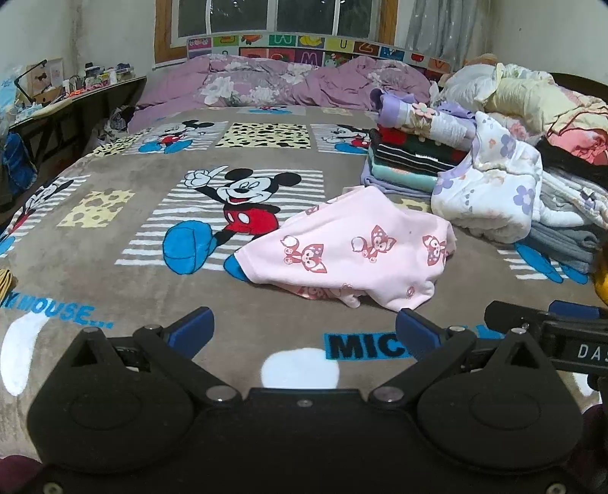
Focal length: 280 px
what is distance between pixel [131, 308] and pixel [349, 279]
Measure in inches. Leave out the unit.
9.5
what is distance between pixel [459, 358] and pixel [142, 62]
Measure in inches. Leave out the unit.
82.6
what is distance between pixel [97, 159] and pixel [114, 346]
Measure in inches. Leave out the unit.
34.2
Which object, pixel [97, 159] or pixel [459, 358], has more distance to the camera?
pixel [97, 159]
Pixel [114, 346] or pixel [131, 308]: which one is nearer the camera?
pixel [114, 346]
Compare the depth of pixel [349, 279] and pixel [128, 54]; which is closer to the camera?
pixel [349, 279]
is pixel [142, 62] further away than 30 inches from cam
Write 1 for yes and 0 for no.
1
